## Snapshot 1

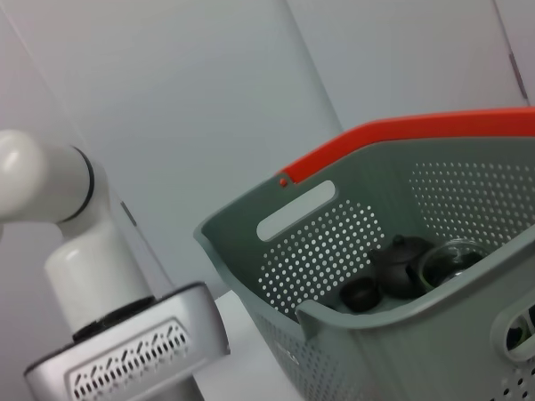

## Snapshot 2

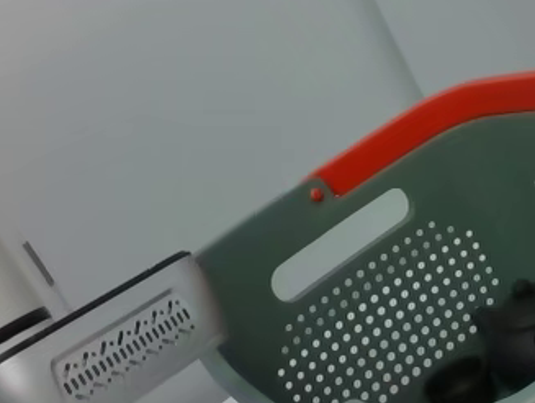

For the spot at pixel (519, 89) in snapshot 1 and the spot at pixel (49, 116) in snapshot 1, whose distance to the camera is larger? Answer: The spot at pixel (49, 116) in snapshot 1, it's more distant.
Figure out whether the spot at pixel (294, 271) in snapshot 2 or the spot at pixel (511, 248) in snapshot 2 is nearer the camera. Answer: The closer one is the spot at pixel (511, 248) in snapshot 2.
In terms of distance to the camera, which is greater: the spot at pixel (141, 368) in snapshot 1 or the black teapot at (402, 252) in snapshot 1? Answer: The black teapot at (402, 252) in snapshot 1, I'd say.
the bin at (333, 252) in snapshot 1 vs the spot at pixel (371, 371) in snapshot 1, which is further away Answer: The bin at (333, 252) in snapshot 1, by depth.
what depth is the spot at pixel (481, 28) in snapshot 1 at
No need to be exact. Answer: The spot at pixel (481, 28) in snapshot 1 sits about 0.51 m away.
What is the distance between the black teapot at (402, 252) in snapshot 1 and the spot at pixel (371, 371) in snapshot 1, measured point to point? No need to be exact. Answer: Looks like 0.30 m.
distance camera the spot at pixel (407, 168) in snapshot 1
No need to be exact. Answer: Depth: 0.58 m.
